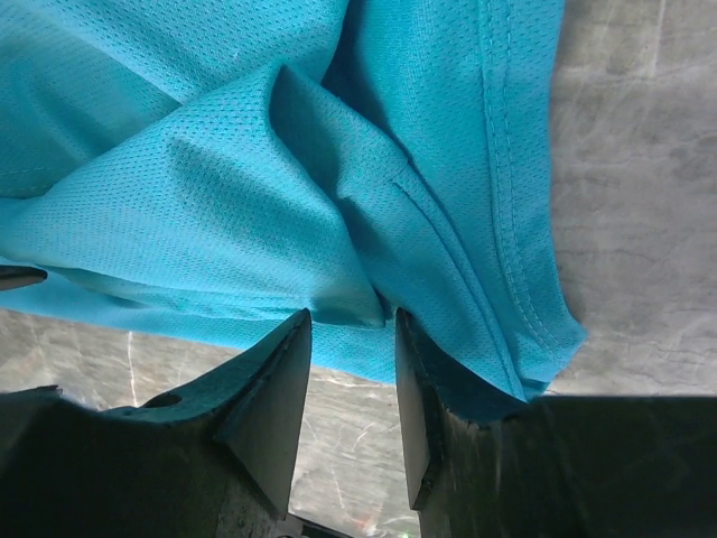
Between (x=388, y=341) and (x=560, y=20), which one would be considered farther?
(x=388, y=341)

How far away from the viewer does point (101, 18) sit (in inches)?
3.76

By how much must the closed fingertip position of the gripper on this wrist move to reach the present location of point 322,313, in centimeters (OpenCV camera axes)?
(-1.0, -0.2, 0.5)

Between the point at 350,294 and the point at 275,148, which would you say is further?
the point at 350,294

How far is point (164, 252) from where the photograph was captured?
13.3cm

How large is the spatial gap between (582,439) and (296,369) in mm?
99

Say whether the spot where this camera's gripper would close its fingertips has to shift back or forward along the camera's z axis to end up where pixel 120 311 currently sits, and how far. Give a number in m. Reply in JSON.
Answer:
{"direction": "forward", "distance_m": 0.056}

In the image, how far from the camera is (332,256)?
12.6cm

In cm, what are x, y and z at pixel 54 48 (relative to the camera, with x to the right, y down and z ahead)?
(-8.8, -6.1, 12.2)

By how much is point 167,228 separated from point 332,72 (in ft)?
0.203

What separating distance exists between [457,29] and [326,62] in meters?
0.028

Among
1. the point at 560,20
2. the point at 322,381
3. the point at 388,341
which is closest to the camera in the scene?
the point at 560,20

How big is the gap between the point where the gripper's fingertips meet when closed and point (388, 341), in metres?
0.020

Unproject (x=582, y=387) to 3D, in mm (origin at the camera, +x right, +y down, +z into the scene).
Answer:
(77, 43, 157)

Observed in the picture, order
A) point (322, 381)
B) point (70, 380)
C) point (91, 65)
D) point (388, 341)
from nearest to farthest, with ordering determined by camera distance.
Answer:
point (91, 65), point (388, 341), point (322, 381), point (70, 380)

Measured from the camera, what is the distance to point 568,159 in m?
0.102

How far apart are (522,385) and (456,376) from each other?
78 mm

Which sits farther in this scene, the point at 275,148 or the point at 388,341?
the point at 388,341

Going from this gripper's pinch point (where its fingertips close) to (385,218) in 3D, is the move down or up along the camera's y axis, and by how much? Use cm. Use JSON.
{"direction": "up", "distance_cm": 3.2}

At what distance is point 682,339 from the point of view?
0.128 metres

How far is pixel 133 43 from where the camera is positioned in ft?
0.321

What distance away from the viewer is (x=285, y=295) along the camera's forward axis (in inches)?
5.70

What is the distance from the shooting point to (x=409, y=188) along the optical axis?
0.373 ft

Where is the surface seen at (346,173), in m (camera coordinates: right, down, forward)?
(-0.005, -0.023, 0.111)

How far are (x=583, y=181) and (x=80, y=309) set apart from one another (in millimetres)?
228

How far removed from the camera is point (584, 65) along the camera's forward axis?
8.8 cm

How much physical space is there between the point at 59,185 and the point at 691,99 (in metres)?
0.163
